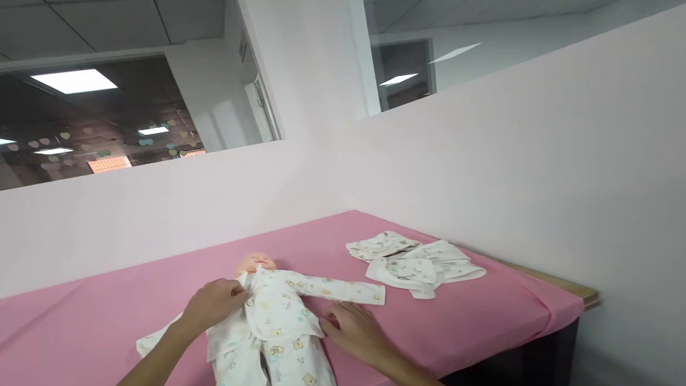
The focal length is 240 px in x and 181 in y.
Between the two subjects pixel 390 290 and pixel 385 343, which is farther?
pixel 390 290

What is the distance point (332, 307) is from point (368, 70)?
36.73 inches

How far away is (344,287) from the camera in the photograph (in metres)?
0.505

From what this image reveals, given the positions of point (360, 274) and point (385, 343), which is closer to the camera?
point (385, 343)

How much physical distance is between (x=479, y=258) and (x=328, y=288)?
0.371 metres

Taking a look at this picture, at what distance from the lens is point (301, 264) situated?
2.190 feet

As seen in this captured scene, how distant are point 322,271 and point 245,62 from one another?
2.021 m

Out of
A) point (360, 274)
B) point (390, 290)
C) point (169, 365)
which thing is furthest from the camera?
point (360, 274)

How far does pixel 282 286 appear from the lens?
443mm

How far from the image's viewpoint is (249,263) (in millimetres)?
519

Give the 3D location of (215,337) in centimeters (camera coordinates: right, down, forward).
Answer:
(-19.7, 30.5, 32.3)

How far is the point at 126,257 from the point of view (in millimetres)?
825

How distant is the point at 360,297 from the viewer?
495 millimetres

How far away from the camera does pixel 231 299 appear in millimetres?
341

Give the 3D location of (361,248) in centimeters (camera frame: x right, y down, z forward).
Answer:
(4.4, 19.9, 66.3)

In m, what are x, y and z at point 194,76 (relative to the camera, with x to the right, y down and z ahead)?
(-1.241, -1.318, 1.874)

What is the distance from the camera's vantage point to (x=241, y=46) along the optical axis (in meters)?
1.660

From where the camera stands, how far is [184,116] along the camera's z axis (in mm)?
3956

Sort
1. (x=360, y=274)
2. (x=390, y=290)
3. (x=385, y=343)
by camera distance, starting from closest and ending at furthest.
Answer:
1. (x=385, y=343)
2. (x=390, y=290)
3. (x=360, y=274)

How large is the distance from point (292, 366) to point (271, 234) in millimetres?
695

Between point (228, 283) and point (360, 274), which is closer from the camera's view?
point (228, 283)

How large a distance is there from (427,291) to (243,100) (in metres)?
2.196

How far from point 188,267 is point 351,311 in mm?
641
